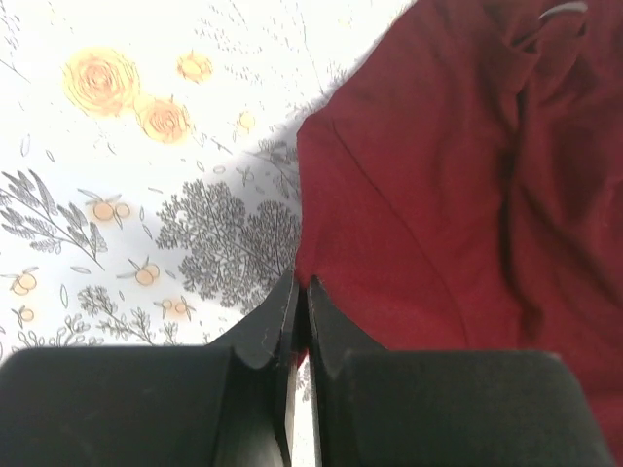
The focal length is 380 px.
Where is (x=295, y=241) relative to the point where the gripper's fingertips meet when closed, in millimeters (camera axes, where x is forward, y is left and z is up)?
(116, 4, 15)

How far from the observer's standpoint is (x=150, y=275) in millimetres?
242

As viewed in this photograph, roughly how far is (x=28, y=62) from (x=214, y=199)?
129 mm

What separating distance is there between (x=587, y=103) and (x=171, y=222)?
0.32 m

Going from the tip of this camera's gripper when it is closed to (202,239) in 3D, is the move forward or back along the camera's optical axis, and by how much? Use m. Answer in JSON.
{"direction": "forward", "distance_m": 0.100}

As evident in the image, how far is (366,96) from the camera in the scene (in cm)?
25.6

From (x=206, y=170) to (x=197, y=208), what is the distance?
0.083ft

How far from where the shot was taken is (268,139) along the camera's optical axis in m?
0.25

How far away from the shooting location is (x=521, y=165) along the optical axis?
275 millimetres

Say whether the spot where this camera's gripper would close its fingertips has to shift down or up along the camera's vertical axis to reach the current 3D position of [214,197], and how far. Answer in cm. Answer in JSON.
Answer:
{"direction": "up", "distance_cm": 4.4}

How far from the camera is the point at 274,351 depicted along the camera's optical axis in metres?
0.08

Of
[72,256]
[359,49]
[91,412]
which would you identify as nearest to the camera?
[91,412]

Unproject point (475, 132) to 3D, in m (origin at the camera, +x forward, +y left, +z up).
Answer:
(0.274, -0.124, 0.075)

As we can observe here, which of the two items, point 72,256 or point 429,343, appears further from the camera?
point 429,343

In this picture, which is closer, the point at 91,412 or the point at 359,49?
the point at 91,412

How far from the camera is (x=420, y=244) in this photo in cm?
26.4

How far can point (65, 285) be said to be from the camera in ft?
0.76

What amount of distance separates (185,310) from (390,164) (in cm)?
16.8

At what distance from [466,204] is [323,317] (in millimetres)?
211

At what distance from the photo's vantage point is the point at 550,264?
289mm

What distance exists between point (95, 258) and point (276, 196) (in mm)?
120

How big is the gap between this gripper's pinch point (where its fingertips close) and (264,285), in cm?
11.6

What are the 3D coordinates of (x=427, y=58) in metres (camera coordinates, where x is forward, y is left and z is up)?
(0.267, -0.087, 0.126)

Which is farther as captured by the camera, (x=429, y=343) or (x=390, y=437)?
(x=429, y=343)

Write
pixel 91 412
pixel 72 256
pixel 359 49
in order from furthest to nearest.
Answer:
pixel 359 49 → pixel 72 256 → pixel 91 412

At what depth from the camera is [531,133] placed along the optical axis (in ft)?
0.91

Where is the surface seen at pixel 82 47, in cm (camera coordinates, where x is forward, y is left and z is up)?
(22.2, 13.0, 11.2)
